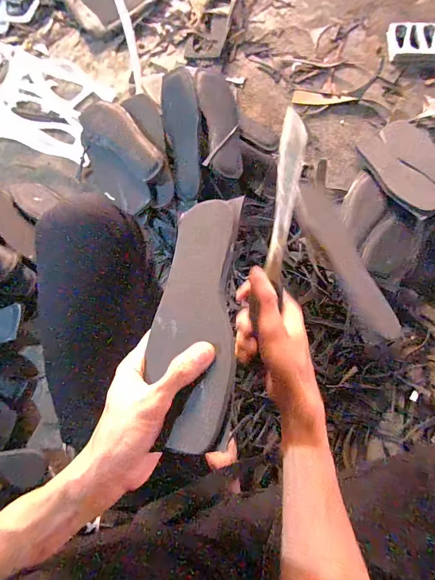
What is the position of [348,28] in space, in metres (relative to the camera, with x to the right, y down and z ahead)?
(0.321, -0.640, 0.857)

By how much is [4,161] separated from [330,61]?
0.794m

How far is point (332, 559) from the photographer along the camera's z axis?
1.036 ft

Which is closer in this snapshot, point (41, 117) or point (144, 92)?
point (144, 92)

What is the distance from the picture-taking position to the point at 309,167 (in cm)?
77.4

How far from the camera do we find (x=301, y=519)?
338 mm

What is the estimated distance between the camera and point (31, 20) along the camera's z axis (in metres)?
0.907

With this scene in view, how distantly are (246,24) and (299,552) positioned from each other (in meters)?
1.055

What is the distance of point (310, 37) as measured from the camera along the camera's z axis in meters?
0.852

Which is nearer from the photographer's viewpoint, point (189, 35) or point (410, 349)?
point (410, 349)

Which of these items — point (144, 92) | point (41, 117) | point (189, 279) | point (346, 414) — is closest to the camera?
point (189, 279)

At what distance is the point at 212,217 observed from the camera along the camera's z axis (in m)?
0.354

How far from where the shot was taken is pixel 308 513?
333mm

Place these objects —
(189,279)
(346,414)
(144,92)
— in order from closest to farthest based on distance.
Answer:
(189,279), (346,414), (144,92)

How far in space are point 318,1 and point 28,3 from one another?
75.4 centimetres

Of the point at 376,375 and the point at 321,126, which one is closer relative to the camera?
the point at 376,375

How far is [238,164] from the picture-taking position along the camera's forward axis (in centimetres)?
67.7

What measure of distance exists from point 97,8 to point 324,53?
58.8 centimetres

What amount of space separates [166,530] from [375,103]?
0.916 meters

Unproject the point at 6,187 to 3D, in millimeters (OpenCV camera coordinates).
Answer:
(-461, -224, 757)

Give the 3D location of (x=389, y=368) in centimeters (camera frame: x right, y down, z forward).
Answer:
(32.7, 14.9, 65.9)

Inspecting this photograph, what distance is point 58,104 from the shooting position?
2.736 feet

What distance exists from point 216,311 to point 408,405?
20.73 inches
